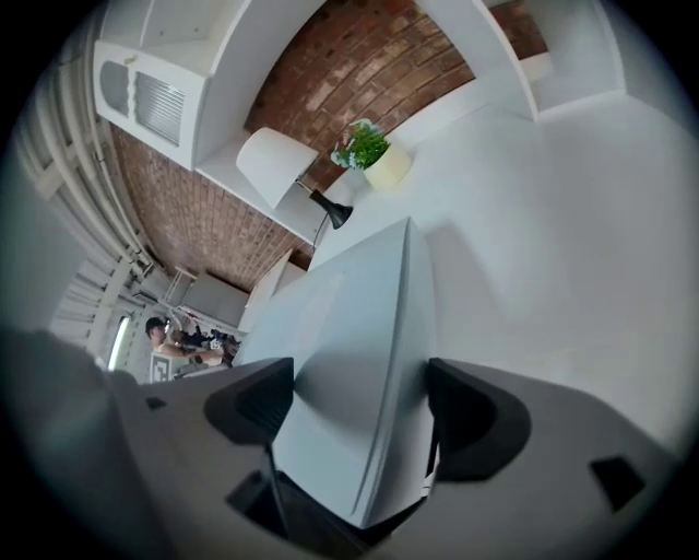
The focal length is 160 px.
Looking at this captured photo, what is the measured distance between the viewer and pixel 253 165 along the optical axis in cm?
33.3

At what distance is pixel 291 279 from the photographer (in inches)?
42.41

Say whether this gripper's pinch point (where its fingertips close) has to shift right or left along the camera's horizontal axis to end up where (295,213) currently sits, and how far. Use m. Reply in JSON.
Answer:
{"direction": "left", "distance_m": 0.217}

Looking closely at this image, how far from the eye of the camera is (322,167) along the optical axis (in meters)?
0.613

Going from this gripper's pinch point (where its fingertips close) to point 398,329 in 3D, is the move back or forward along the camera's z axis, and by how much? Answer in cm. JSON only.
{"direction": "back", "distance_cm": 3.2}

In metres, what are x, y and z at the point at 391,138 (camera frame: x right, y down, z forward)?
(0.107, -0.441, 0.415)

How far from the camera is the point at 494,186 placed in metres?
0.183

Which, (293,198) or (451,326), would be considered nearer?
(451,326)

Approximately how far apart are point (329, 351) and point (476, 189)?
0.296 meters

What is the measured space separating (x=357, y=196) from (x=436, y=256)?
0.433 meters

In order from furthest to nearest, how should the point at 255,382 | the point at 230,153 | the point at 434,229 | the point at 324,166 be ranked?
the point at 324,166 → the point at 230,153 → the point at 434,229 → the point at 255,382

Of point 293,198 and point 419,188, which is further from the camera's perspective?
point 293,198

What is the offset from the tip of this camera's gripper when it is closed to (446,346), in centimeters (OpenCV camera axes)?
(10.1, 1.7, 4.9)

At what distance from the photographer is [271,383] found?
61mm

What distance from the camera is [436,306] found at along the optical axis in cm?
18.6

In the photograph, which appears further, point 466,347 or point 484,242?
point 484,242

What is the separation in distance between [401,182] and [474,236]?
0.908 feet

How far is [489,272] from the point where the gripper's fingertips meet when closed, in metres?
0.171

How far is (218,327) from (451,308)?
8.875 feet

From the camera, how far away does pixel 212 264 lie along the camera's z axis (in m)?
1.620

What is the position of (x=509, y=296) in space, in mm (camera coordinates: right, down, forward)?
(150, 17, 128)

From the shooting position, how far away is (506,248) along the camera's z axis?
147 millimetres

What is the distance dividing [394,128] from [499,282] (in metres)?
0.599

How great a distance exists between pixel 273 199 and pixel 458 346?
0.508 metres

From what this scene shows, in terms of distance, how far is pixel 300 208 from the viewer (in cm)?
57.9

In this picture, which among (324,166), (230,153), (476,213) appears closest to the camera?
(476,213)

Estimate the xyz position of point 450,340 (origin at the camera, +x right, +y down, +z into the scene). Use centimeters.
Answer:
(9.9, 6.4, 15.5)
